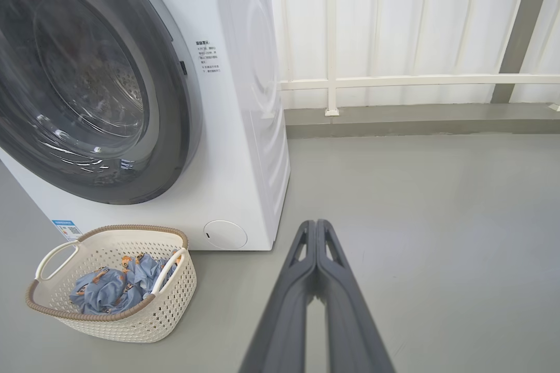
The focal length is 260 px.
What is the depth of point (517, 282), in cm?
55.4
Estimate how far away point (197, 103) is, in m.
0.426
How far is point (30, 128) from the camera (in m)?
0.485
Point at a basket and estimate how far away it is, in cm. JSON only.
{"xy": [144, 323], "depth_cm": 44.5}
